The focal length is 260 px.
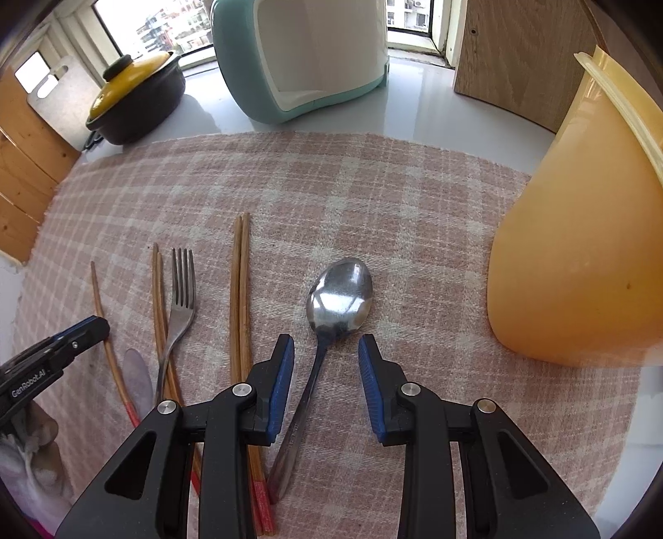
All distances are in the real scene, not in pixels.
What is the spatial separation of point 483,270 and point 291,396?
13.8 cm

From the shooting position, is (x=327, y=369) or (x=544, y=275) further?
(x=327, y=369)

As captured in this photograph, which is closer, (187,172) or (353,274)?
(353,274)

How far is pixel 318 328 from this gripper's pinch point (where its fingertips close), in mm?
12

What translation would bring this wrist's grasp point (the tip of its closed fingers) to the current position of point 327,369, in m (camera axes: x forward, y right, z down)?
(0.004, -0.001, 0.015)

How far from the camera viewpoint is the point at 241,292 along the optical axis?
0.150 m

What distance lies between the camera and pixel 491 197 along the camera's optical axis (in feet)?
0.509

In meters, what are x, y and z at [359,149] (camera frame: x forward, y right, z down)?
(0.178, 0.025, -0.097)

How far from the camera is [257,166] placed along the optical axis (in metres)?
0.185

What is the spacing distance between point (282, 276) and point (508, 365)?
5.95 inches

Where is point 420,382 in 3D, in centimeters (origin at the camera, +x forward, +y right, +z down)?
(12.5, 5.1, 5.9)

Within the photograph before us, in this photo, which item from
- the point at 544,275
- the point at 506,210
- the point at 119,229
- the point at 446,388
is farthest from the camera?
the point at 119,229

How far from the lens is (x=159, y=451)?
0.150ft

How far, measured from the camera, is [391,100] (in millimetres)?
203

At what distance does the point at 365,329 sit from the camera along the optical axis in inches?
5.43

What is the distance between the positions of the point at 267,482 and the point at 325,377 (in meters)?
0.079

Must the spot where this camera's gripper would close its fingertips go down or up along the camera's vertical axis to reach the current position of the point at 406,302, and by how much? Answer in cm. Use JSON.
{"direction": "up", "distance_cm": 2.1}

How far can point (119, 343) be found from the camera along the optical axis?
0.498ft

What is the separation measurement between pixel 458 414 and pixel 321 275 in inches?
4.10

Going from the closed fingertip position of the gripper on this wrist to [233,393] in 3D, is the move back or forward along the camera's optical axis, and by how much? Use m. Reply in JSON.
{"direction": "back", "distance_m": 0.055}

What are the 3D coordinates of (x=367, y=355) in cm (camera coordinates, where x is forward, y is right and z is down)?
(10.1, 1.7, 3.3)

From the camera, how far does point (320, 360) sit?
0.440 ft

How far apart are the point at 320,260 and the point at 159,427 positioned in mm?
123

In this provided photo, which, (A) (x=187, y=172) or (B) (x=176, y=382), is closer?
(B) (x=176, y=382)

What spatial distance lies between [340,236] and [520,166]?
0.181 meters

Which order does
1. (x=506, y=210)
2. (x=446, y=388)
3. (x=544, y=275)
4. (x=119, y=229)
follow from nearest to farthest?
(x=544, y=275), (x=446, y=388), (x=506, y=210), (x=119, y=229)

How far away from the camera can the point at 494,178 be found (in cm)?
16.0
